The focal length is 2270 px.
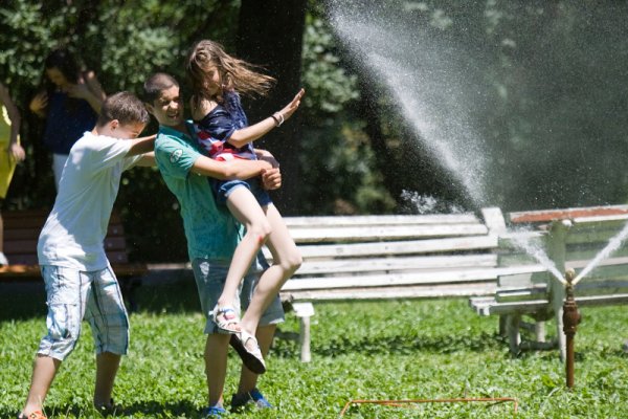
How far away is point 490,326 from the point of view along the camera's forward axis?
61.0 feet

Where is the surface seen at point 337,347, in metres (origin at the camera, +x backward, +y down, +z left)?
(-16.34, 0.99, -0.17)

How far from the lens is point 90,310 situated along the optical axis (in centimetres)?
1082

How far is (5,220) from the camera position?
20.3 m

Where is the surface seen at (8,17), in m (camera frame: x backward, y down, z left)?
(-22.67, -1.92, 3.05)

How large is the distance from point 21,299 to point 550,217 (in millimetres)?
7944

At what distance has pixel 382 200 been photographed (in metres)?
31.4

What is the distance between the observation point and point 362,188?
30812 millimetres

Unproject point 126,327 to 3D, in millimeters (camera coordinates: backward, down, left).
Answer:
(-10828, 563, 898)

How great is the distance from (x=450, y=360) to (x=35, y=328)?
411cm

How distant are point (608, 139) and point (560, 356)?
11.5 meters

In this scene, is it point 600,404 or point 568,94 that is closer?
point 600,404

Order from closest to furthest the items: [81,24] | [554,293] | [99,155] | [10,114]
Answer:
[99,155]
[554,293]
[10,114]
[81,24]

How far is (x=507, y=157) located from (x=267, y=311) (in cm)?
1479

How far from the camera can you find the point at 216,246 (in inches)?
418

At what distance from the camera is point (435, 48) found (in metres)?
21.2

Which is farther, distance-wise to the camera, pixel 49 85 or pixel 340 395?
pixel 49 85

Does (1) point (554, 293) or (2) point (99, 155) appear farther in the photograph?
(1) point (554, 293)

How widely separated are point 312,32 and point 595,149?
11.6 feet

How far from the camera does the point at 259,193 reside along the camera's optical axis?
10.9m

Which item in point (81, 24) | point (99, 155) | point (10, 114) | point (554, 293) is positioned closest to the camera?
point (99, 155)

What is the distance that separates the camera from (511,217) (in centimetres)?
1531

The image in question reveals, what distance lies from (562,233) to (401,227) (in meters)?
2.63
